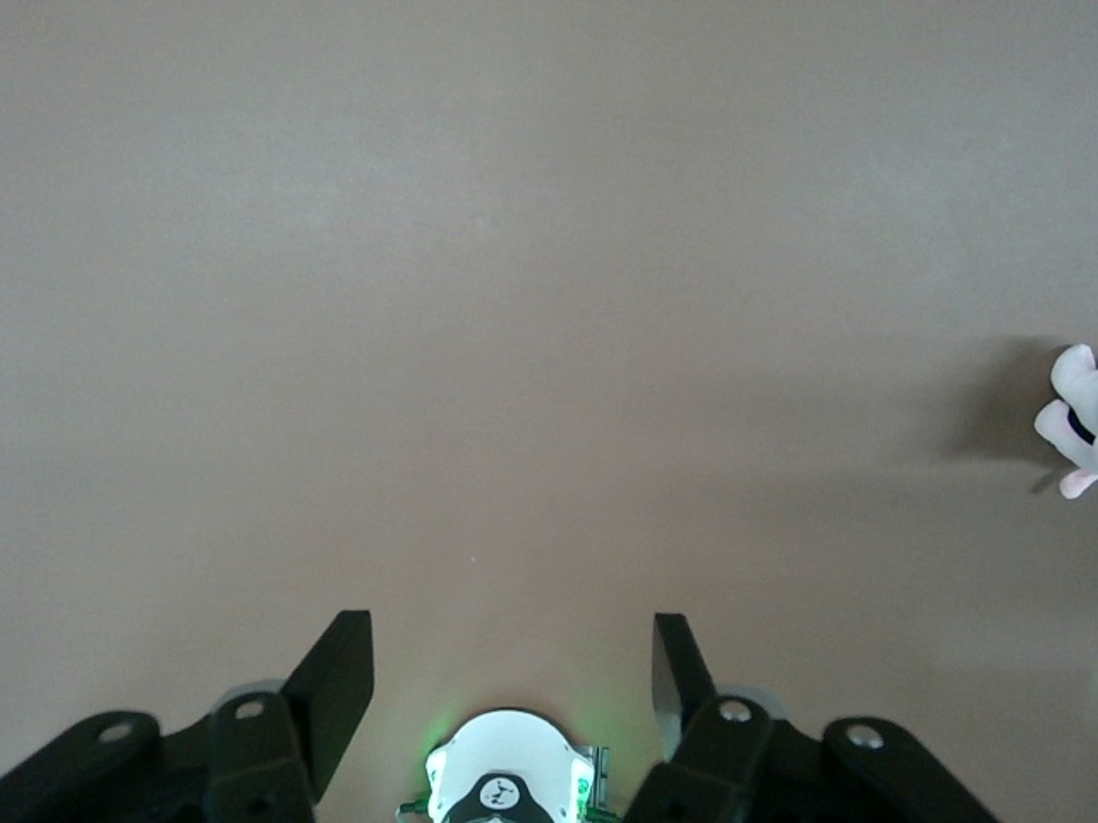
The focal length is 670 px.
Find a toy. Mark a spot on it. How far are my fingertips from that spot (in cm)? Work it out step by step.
Where the fingertips would meet: at (512, 670), depth ≈ 16.4 cm
Toy: at (1066, 420), depth ≈ 59.8 cm
Ahead = object depth - fingertip depth = 59.8 - 16.4 = 43.4 cm
Right of the fingertips ≈ 47.5 cm
Down from the fingertips ≈ -6.0 cm
Straight-line distance = √(ahead² + right² + down²) = √(43.4² + 47.5² + (-6.0)²) = 64.6 cm
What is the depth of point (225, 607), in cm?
71.0
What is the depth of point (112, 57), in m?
0.602
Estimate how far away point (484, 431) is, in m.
0.652
